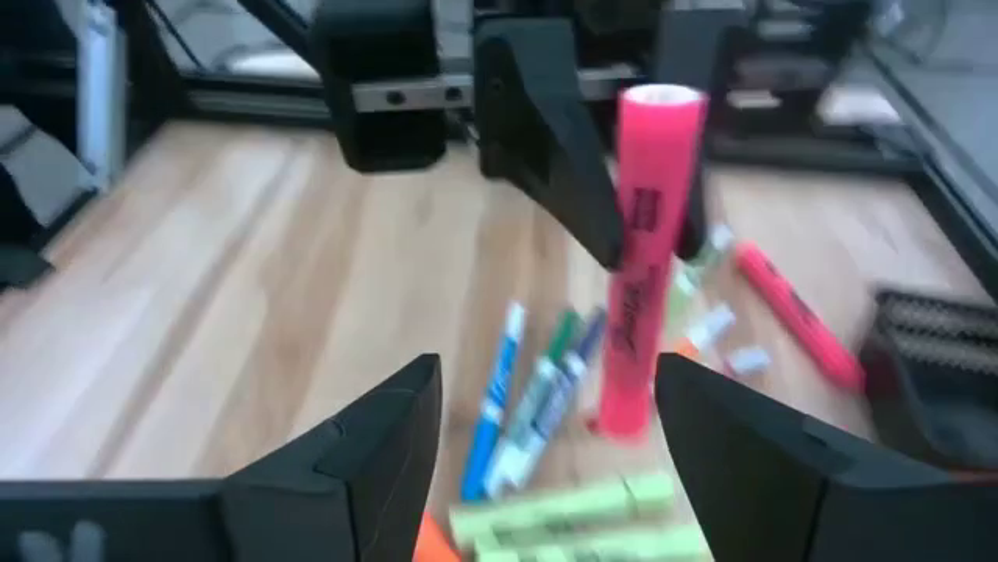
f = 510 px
- the pink marker located at x=836, y=361 L/R of the jaws: right
- the pink marker located at x=836, y=361 along-axis offset from the fingertips: 7.5 inches
